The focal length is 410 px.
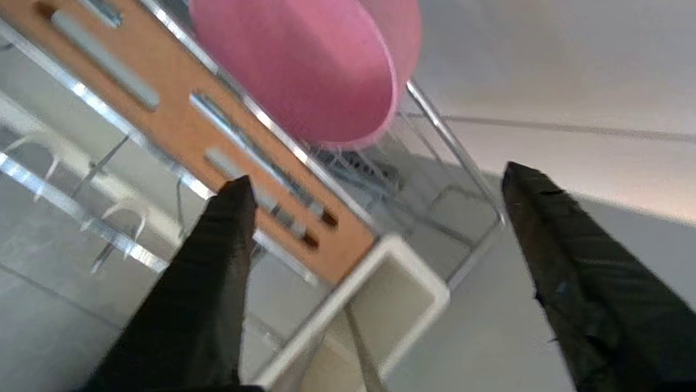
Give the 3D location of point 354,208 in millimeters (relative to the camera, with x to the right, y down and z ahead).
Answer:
(4, 8, 260)

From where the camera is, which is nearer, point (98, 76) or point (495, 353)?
point (98, 76)

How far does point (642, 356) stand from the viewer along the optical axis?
63mm

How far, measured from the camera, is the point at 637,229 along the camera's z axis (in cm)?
24.9

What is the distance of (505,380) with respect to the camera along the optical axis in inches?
9.44

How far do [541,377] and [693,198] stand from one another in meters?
0.151

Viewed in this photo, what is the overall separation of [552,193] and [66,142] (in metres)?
0.291

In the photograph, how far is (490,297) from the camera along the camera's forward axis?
0.929 ft

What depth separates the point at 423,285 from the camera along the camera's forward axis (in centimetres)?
29.2

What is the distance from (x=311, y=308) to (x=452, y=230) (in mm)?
135

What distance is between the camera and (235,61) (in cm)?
23.0

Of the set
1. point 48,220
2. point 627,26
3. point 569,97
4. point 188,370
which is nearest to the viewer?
point 188,370

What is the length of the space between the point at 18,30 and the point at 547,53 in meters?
0.333

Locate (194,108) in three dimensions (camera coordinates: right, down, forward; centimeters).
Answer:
(-8.0, -4.5, 21.4)

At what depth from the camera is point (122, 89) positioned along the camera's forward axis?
202mm

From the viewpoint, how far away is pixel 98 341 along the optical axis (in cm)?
78.3

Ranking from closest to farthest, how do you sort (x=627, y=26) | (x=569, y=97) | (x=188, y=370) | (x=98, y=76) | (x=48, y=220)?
(x=188, y=370), (x=98, y=76), (x=627, y=26), (x=569, y=97), (x=48, y=220)

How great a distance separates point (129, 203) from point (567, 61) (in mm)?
338

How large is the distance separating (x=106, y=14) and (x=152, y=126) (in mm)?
53

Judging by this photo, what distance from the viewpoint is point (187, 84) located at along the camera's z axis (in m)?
0.210

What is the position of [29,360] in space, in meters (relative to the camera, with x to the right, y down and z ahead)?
(-0.587, 0.302, 0.749)

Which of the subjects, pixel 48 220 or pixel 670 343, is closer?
pixel 670 343
